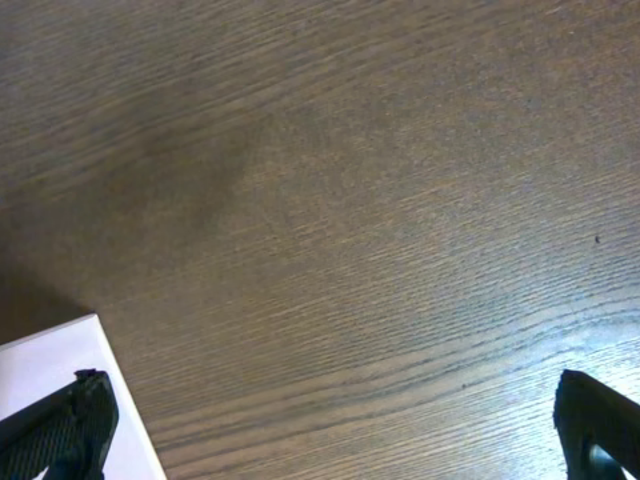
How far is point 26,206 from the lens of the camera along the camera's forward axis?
235mm

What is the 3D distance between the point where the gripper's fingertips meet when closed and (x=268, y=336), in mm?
139

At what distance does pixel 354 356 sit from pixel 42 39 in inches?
9.36

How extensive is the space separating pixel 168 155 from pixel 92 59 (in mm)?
66

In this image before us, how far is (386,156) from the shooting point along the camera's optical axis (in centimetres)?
22.3

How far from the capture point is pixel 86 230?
0.765ft

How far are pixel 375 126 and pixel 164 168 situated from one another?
11.3cm

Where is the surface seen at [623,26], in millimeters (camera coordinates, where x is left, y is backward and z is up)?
(-152, -213, 107)

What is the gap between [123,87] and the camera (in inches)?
9.02

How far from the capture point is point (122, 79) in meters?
0.229

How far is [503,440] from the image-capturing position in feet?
0.738

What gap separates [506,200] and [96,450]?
0.203 m

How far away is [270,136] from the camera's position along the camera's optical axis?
0.740 ft

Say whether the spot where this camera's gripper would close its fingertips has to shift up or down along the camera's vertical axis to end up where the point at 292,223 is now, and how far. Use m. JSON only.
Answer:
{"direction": "up", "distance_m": 0.043}

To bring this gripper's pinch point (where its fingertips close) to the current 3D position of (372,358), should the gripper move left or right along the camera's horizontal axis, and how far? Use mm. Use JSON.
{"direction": "right", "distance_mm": 27}

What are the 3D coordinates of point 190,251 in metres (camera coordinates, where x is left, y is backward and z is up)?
(0.069, -0.230, -0.006)

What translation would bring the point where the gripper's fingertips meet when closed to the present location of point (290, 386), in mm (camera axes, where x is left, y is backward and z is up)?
(17, -135, -43)

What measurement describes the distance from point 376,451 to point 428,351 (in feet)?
0.198

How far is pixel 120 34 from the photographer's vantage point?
228 mm

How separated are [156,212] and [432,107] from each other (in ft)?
0.507

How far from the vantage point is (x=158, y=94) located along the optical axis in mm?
228

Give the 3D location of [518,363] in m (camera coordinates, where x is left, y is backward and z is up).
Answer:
(-0.103, -0.223, -0.064)
